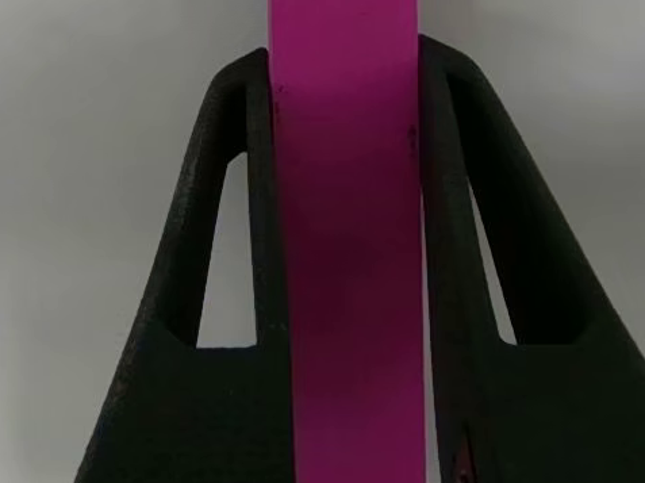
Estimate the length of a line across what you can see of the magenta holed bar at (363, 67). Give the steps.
True size: about 2.0 cm
Opposite edges: (269, 69), (416, 66)
Size in the image = sqrt((416 - 269)^2 + (69 - 66)^2) = 147 px
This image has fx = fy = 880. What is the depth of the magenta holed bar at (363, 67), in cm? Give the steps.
Distance from the camera = focal length * true size / size in the image = 880 * 2.0 / 147 = 12.0 cm
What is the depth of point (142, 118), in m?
0.14
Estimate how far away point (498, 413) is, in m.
0.08
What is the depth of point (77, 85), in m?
0.14
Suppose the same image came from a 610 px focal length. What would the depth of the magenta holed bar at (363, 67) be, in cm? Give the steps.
Distance from the camera = focal length * true size / size in the image = 610 * 2.0 / 147 = 8.3 cm
